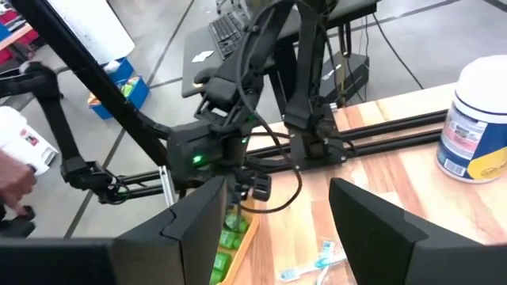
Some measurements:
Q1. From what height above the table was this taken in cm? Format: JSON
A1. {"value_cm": 51.7}

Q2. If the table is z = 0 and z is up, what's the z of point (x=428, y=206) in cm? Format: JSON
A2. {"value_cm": 0.0}

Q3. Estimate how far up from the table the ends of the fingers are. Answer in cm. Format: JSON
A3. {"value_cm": 42.4}

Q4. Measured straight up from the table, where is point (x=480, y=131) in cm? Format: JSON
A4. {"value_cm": 14.3}

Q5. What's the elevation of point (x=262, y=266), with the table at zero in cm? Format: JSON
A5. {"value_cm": 0.0}

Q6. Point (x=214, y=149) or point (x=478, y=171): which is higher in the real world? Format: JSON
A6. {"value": "point (x=214, y=149)"}

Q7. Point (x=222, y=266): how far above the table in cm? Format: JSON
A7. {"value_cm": 2.6}

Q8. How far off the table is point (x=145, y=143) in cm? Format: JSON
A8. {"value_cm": 18.1}

